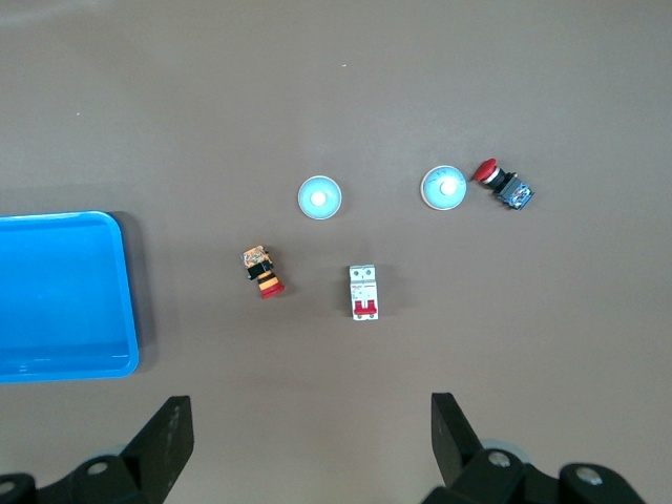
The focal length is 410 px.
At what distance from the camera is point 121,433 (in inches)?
26.82

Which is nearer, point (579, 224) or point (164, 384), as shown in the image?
point (579, 224)

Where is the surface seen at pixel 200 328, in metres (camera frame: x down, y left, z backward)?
(0.119, 0.220, -0.647)

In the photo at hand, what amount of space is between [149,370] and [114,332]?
0.271 feet

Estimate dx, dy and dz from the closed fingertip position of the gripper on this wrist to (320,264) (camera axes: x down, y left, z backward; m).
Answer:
(-0.044, 0.016, -0.459)

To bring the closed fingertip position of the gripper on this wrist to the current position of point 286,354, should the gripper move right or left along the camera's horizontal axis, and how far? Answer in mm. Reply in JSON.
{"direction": "left", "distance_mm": 72}

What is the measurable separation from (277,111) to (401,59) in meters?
0.19

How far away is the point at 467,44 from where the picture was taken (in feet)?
1.86

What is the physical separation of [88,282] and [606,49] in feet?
2.76

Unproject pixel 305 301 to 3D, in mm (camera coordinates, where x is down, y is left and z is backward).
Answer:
(75, 52, -633)

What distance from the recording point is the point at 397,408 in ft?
2.14

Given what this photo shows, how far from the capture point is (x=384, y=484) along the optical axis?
0.67m

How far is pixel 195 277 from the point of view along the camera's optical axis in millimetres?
635

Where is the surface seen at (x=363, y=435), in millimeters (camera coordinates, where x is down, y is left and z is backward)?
(297, -42, -661)

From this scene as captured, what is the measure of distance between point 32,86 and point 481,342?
30.89 inches

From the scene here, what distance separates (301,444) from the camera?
2.194ft

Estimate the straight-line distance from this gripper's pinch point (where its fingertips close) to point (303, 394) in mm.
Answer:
521

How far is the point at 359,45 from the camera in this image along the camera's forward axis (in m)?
0.57

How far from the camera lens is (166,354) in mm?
656

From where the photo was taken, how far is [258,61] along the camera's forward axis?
58.4 centimetres

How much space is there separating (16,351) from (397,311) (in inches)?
24.81

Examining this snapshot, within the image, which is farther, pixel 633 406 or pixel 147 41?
pixel 633 406

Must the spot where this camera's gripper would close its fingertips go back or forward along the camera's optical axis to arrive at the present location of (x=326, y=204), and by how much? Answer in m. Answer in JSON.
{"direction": "forward", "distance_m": 0.410}

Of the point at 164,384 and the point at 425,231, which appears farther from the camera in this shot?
the point at 164,384

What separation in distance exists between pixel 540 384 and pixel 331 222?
16.35 inches
